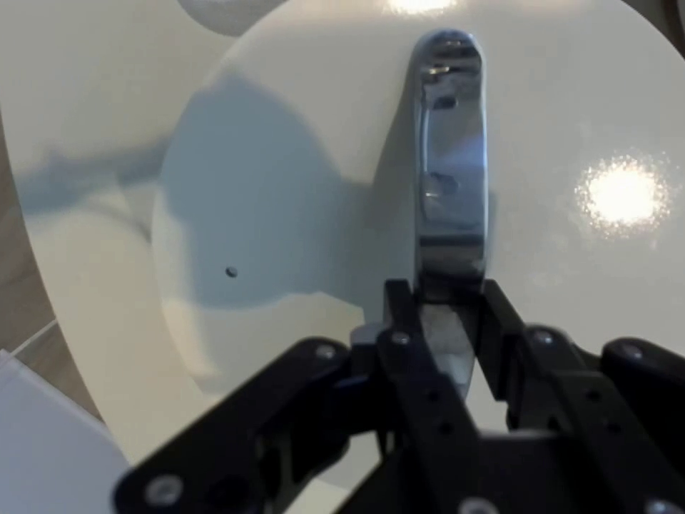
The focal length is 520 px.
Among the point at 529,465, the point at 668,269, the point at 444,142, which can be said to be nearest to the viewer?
the point at 529,465

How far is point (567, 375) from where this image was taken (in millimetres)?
103

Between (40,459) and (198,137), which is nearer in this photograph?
(198,137)

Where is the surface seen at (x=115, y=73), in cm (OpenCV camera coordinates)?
(-12.3, -9.9, 28.4)

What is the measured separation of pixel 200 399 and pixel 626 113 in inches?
12.15

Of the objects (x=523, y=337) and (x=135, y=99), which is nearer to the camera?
(x=523, y=337)

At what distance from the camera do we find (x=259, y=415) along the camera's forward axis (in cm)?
9.8

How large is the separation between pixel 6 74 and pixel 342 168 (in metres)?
0.23

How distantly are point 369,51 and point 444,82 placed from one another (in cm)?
2.6

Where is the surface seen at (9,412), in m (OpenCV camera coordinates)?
(-0.719, 0.337, 1.134)

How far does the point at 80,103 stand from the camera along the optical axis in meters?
0.29

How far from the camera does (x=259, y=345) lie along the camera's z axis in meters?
0.20

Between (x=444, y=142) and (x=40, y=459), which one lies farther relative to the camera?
(x=40, y=459)

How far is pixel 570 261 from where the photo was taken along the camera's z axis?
18.4 centimetres

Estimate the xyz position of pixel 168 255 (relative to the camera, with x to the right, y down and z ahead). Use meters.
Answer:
(-0.063, 0.000, 0.191)

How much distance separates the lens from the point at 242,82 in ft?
0.54

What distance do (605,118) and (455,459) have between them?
0.431 ft

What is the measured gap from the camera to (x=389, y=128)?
0.554 ft

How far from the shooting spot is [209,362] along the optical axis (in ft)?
0.69

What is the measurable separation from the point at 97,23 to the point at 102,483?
3.615 feet

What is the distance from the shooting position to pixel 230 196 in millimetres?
181

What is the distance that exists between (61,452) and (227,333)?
3.769ft

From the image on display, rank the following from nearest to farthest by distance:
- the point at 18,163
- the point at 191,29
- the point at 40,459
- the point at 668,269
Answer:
the point at 668,269, the point at 191,29, the point at 18,163, the point at 40,459
